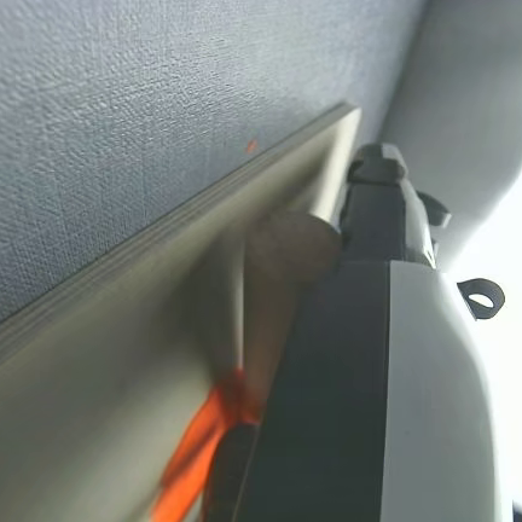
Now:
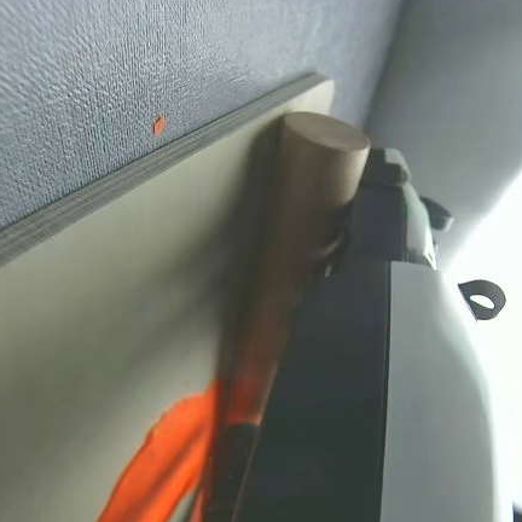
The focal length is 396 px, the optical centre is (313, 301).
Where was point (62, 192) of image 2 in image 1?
[195, 190]
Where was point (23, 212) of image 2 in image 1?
[176, 201]
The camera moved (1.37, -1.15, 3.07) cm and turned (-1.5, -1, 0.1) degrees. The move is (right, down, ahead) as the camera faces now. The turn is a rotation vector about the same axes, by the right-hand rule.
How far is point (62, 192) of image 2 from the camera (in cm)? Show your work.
In image 1: (195, 190)
Lens distortion: small
With the camera's turn undone = (195, 190) rotated by (1.5, 1, -0.1) degrees = (201, 180)
Shift in x = 201 - 62 = 139 px
Pixels from centre = 201 - 313 = -112 px
Depth = (focal length * move right - pixels from centre * move ahead) / shift = (396 * 1.37 - (-112) * 3.07) / 139 = (542.52 - (-343.84)) / 139 = 886.36 / 139 = 6.4 cm
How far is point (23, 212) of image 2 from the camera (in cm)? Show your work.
In image 1: (176, 201)
Lens distortion: small
With the camera's turn undone = (176, 201) rotated by (1.5, 1, -0.1) degrees = (183, 191)
Shift in x = 183 - 23 = 160 px
Pixels from centre = 183 - 313 = -130 px
Depth = (focal length * move right - pixels from centre * move ahead) / shift = (396 * 1.37 - (-130) * 3.07) / 160 = (542.52 - (-399.1)) / 160 = 941.62 / 160 = 5.9 cm
